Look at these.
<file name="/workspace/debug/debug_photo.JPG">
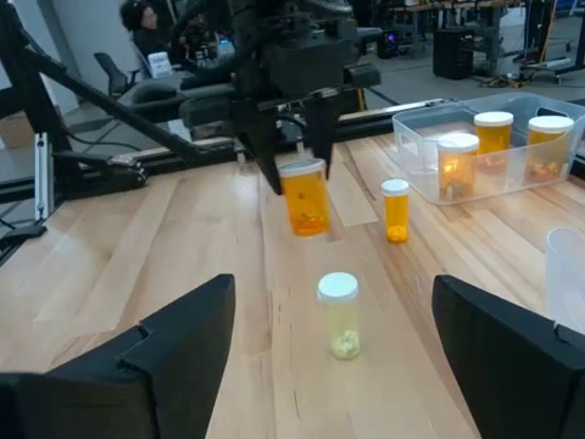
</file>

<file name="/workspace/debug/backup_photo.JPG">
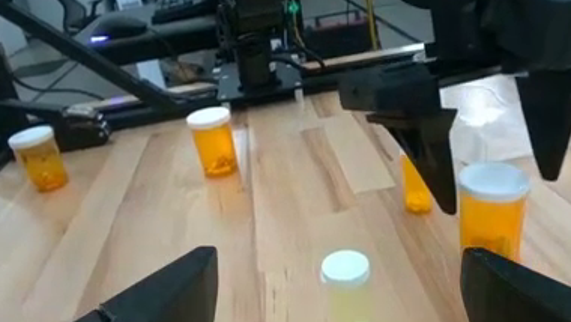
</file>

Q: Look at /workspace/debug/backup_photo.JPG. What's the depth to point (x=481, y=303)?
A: Around 95 mm.
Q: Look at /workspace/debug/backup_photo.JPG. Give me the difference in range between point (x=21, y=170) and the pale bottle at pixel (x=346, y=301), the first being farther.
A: It's 391 mm farther away.
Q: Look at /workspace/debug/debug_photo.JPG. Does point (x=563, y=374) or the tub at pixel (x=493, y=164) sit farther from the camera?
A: Looks like the tub at pixel (x=493, y=164).
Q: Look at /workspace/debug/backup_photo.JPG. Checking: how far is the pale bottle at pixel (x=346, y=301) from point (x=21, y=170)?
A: Looks like 553 mm.
